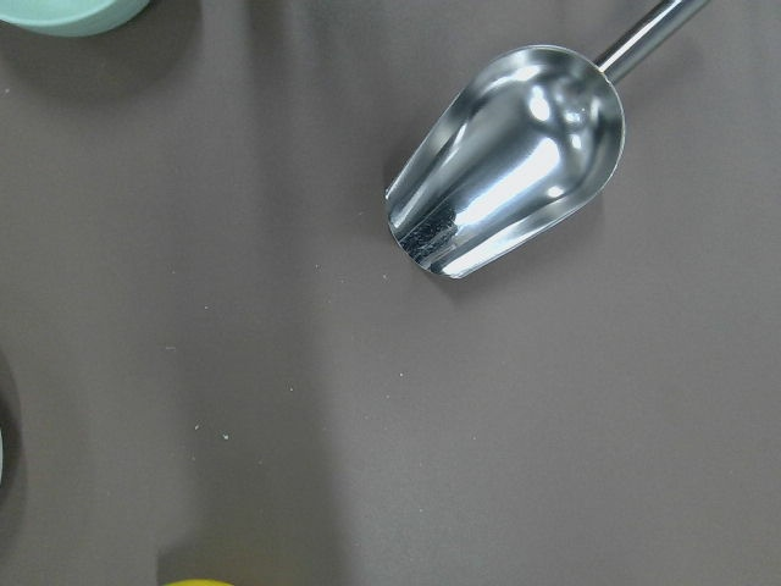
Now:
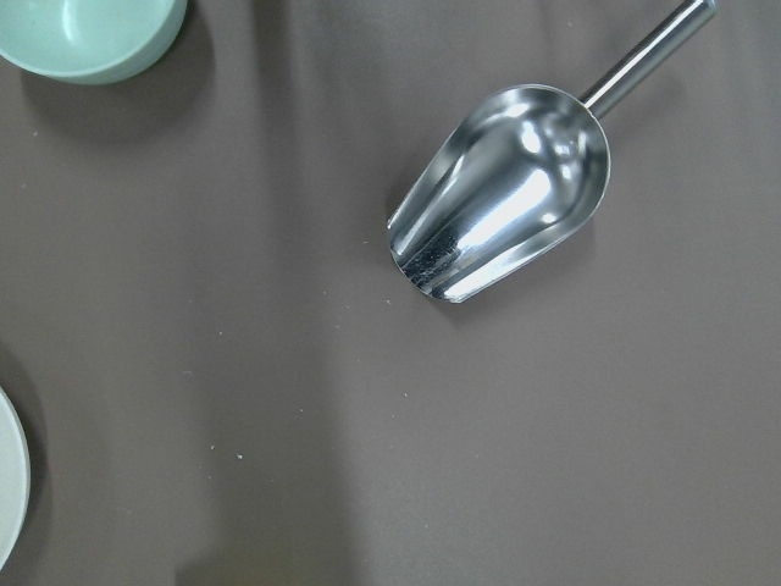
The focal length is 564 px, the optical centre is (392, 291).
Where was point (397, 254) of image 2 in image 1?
[394, 227]
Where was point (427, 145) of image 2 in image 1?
[428, 111]
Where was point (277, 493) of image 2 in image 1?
[265, 475]
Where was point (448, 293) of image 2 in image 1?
[448, 268]
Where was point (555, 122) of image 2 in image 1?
[567, 87]
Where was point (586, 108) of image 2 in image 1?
[601, 71]
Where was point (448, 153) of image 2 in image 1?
[450, 119]
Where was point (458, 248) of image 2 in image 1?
[459, 221]
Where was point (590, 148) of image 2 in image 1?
[603, 115]
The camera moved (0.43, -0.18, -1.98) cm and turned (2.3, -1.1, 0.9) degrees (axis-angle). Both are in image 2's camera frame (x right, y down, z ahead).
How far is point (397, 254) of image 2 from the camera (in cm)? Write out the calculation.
Match in image 1: (394, 227)
Lens distortion: small
Corrected for the turn = (394, 227) rotated by (-2.3, 1.1, -0.9) degrees = (404, 250)
Parallax in x = 404 - 397 = 7 px, too small to triangulate
Depth: about 36.9 cm
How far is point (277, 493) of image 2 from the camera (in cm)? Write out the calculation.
Match in image 1: (265, 475)
Lens distortion: small
Corrected for the turn = (265, 475) rotated by (-2.3, 1.1, -0.9) degrees = (278, 501)
Parallax in y = 501 - 493 = 8 px, too small to triangulate
Depth: about 37.3 cm
